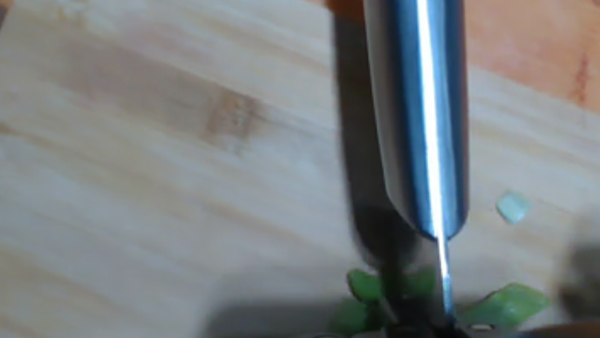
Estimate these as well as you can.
Question: depth from camera for the surface at (580, 65)
Give it in inches.
Answer: The picture puts the surface at (580, 65) at a depth of 10.5 inches.

Question: What's the distance to the surface at (330, 179) from the camera position? Give it in inches.
Answer: The surface at (330, 179) sits 9.7 inches from the camera.

Question: distance between the surface at (472, 152) and the surface at (181, 286)? Give it in inches.
Answer: The distance separating the surface at (472, 152) and the surface at (181, 286) is roughly 4.0 inches.

